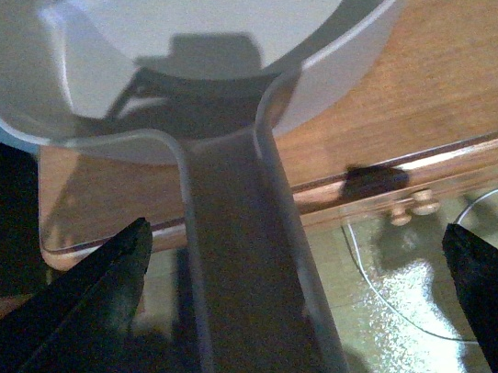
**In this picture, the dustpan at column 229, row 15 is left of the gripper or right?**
Left

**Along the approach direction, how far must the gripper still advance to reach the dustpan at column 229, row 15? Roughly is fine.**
0.14 metres

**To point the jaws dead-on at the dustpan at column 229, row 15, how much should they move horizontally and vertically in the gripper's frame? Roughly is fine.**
Left by 0.03 metres; up by 0.04 metres

